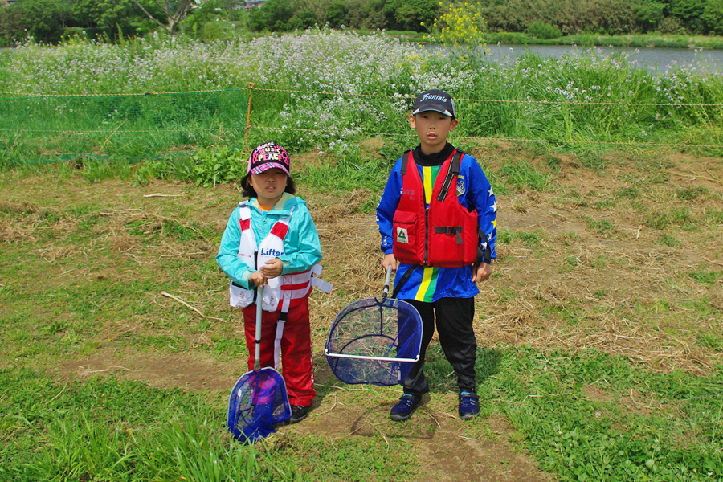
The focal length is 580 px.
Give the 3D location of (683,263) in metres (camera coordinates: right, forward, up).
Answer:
(2.91, 5.23, -0.20)

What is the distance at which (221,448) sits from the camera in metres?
2.73

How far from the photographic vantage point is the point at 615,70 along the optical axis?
9.57 m

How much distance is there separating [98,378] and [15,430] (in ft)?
1.97

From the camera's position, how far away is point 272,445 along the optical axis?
2936mm

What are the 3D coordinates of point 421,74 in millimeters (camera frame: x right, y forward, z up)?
(975, 9422, 2715)

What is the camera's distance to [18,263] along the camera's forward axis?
18.2ft

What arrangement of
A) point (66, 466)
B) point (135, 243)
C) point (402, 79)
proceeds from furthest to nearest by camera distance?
point (402, 79) > point (135, 243) > point (66, 466)

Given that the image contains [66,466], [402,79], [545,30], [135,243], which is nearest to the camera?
[66,466]

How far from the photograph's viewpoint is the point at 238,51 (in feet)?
42.3

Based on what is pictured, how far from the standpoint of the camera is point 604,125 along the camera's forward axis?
8.65m

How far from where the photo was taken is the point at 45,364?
3.90 metres

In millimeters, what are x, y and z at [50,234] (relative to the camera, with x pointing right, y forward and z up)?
(-3284, 6102, 72)

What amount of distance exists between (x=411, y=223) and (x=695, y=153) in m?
6.77

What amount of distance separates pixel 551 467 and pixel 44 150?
851 cm

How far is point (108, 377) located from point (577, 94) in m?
7.98

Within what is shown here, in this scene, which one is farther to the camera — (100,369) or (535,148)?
(535,148)

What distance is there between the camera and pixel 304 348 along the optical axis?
3.22 meters

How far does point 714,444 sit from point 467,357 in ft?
4.14

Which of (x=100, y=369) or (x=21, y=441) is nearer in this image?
(x=21, y=441)

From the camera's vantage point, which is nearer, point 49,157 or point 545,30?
point 49,157

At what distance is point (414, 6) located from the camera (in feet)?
66.7

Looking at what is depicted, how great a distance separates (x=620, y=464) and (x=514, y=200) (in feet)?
14.5
